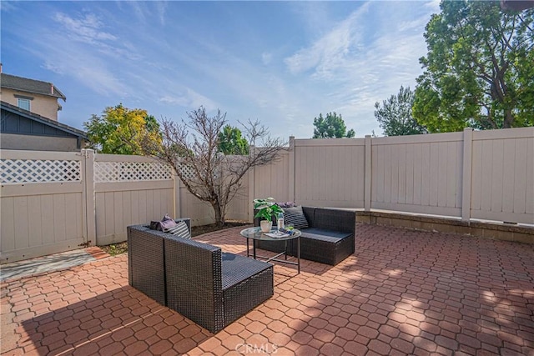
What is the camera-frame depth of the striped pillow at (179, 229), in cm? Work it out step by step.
Edges: (167, 229), (190, 237)
Physical span parallel to the image plane: about 31.2 cm
Span in the image = sqrt((190 - 167)^2 + (237 - 229)^2) = 24 px
Focal length: about 250 px
Depth = focal length * physical span / span in the image = 250 * 31.2 / 24 = 325.0 cm
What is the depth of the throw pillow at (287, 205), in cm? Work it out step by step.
Edges: (278, 205), (295, 204)
Physical span parallel to the image plane: about 32.7 cm
Span in the image = sqrt((295 - 278)^2 + (205 - 204)^2) = 17 px
Depth = focal length * physical span / span in the image = 250 * 32.7 / 17 = 480.9 cm
